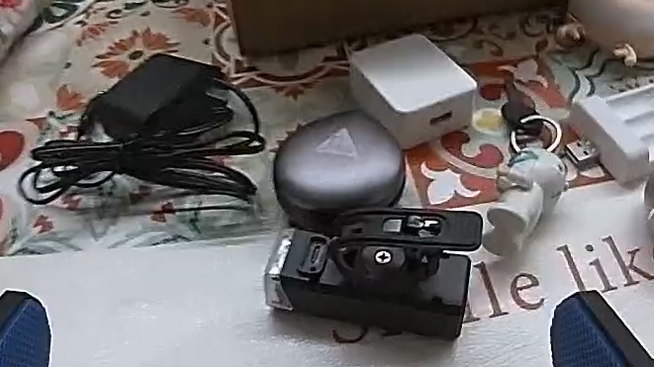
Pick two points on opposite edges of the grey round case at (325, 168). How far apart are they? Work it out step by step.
Real span ~ 5.2 cm
Edge pixels: (273, 181), (401, 151)
Apparent span = sqrt((401 - 273)**2 + (181 - 151)**2) = 131 px
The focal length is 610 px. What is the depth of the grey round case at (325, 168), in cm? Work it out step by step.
Depth = focal length * real span / apparent span = 610 * 5.2 / 131 = 24.2 cm
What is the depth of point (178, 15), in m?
0.387
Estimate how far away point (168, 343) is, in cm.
20.9
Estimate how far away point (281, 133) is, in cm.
29.2
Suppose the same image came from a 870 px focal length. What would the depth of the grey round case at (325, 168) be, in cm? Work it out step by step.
Depth = focal length * real span / apparent span = 870 * 5.2 / 131 = 34.5 cm
